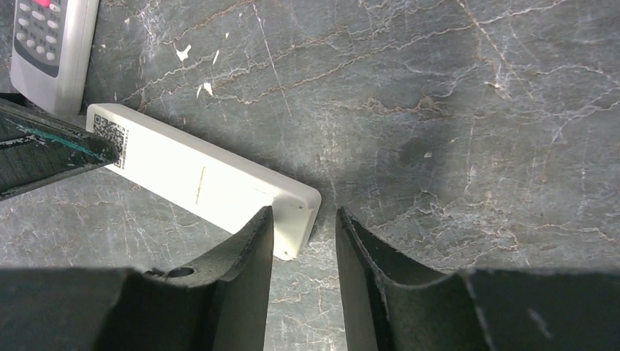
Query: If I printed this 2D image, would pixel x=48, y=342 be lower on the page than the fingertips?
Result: Yes
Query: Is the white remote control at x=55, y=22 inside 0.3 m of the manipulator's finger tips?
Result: Yes
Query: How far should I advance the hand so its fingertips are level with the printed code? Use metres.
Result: Roughly 0.055 m
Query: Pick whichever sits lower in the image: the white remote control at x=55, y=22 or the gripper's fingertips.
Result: The gripper's fingertips
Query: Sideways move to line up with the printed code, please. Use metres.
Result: Left 0.116 m
